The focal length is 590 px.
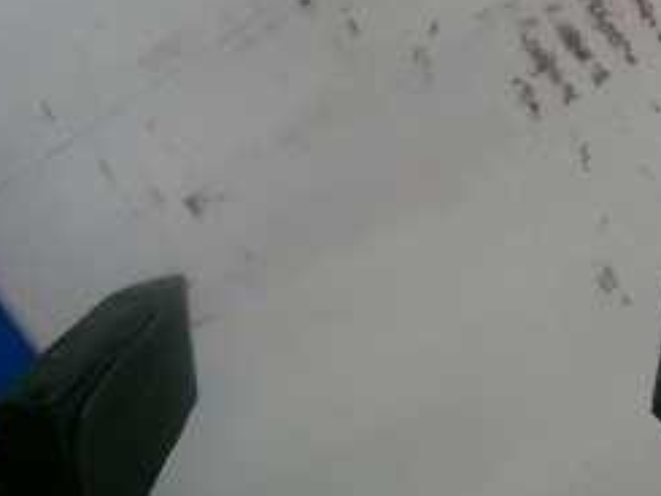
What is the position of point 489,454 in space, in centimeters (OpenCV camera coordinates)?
(5.9, 7.6, 20.9)

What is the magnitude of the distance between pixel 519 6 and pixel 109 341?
0.537 ft

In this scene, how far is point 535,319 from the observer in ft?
0.654

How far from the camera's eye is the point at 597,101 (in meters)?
0.186

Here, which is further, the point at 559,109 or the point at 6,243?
the point at 6,243

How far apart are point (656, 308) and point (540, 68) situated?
0.300 feet

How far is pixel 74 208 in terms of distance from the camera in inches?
8.08

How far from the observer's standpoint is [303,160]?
19.6 cm

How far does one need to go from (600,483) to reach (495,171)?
12.3cm

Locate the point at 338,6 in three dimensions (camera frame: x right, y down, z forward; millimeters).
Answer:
(3, -77, 187)

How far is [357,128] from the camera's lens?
0.193 metres

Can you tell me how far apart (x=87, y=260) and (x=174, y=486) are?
3.57 inches

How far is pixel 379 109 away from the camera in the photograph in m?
0.192

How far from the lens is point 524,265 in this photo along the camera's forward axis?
0.196 metres

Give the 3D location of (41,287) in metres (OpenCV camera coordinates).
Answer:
(-0.101, 0.014, 0.211)

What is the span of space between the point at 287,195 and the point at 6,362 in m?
0.109

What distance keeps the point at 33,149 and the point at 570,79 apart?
17.9 cm

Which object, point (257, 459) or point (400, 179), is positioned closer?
point (400, 179)

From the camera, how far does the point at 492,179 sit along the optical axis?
0.192 meters

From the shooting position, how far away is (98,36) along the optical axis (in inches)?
7.67

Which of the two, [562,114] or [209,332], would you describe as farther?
[209,332]
